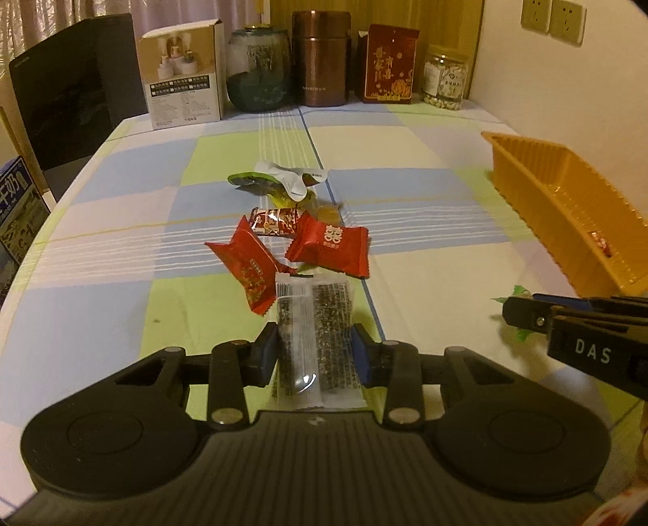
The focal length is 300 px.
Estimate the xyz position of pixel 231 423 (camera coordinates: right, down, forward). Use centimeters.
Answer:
(-1.8, 3.7, 5.8)

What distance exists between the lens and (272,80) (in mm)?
467

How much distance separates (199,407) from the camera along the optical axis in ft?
0.53

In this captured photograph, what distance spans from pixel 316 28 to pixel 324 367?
53.7 centimetres

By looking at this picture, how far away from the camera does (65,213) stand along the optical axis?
0.988 feet

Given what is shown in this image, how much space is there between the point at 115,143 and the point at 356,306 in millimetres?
517

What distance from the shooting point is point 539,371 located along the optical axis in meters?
0.17

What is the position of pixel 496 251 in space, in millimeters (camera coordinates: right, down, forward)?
(181, -5, 264)

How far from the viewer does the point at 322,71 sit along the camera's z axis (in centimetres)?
48.0

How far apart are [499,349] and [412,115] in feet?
1.54

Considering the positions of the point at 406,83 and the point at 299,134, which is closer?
the point at 299,134

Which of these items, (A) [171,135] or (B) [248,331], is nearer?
(B) [248,331]

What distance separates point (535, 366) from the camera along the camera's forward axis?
0.579ft

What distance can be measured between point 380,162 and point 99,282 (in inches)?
13.83

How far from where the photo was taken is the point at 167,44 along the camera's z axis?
1.182 ft

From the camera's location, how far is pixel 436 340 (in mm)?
200

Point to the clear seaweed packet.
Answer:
(315, 323)

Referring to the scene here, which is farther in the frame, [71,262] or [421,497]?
[71,262]
